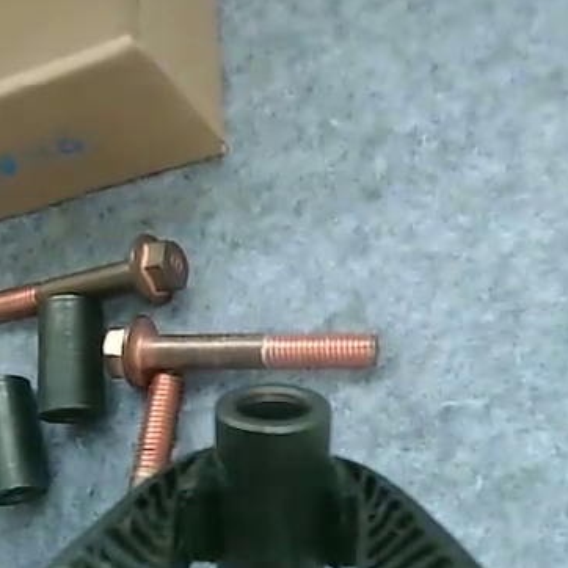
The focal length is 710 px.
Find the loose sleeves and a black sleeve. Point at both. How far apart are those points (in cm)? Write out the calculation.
Loose sleeves: pixel (69, 353), depth ≈ 20.0 cm
Black sleeve: pixel (269, 430), depth ≈ 10.2 cm
Offset across the image ≈ 6.4 cm
Depth offset = 20.0 − 10.2 = 9.8 cm
Distance = √(offset across the image² + depth offset²) = √(6.4² + 9.8²) = 11.7 cm
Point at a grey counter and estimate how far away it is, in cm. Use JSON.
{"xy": [549, 193], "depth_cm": 18.5}
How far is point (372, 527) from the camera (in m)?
0.10
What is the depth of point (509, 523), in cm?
16.7
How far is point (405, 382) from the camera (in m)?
0.18
